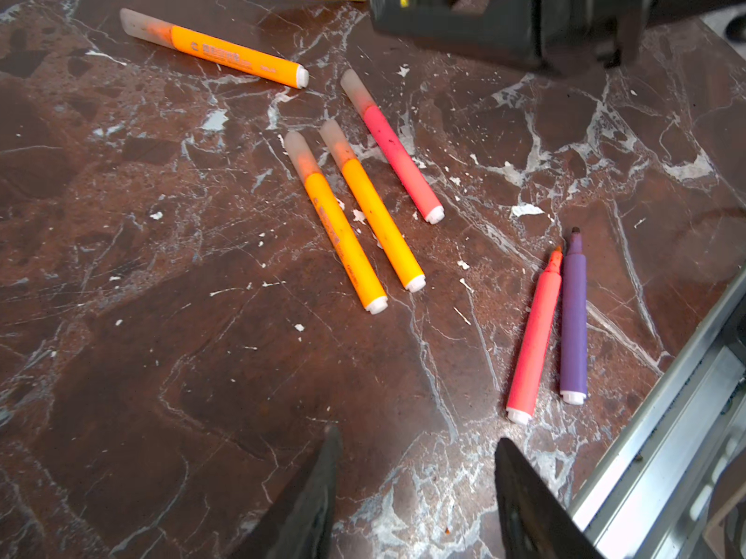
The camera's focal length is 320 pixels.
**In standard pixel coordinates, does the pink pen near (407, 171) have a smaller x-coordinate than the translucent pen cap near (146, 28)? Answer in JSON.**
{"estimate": "no"}

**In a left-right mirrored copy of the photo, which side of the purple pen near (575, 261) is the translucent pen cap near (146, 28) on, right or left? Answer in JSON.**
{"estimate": "right"}

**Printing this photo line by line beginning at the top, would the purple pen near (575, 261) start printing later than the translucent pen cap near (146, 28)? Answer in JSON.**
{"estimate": "yes"}

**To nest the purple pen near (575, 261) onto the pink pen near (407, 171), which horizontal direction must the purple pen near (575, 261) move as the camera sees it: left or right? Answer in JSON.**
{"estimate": "left"}

